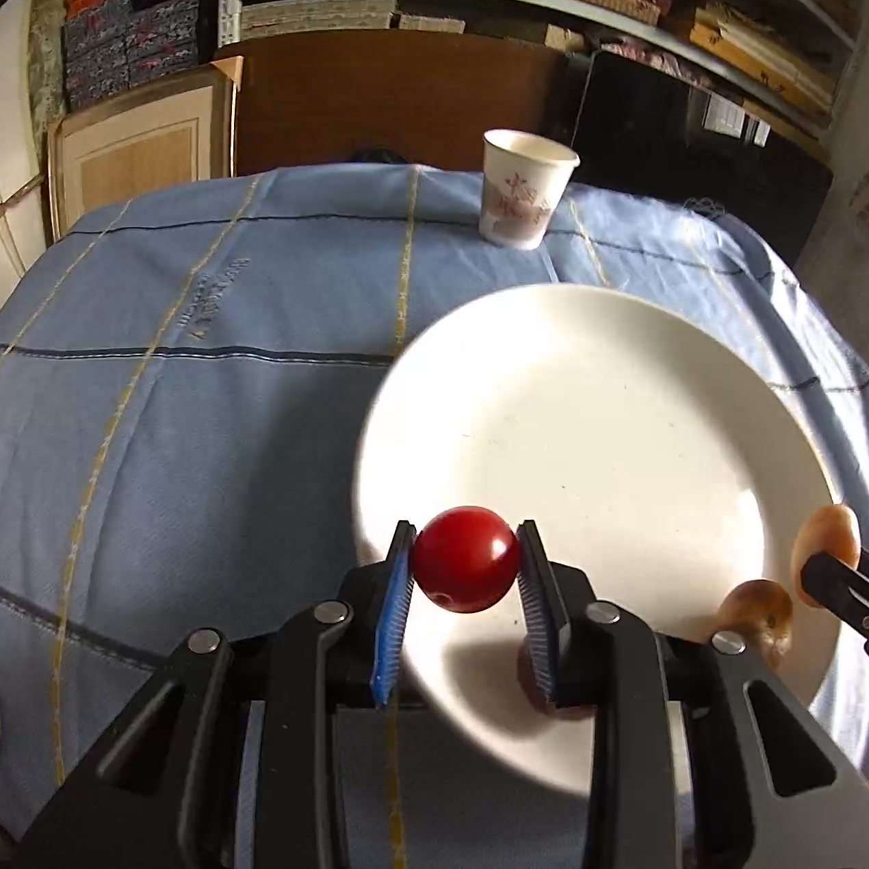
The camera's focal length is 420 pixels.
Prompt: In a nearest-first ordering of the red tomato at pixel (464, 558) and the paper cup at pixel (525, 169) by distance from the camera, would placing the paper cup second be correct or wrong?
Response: correct

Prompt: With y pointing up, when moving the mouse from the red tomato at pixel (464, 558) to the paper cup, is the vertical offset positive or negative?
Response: positive

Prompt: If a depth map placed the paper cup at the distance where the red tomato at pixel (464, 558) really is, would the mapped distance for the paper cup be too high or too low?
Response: too low

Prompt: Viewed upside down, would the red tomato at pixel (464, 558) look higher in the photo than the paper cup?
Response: yes

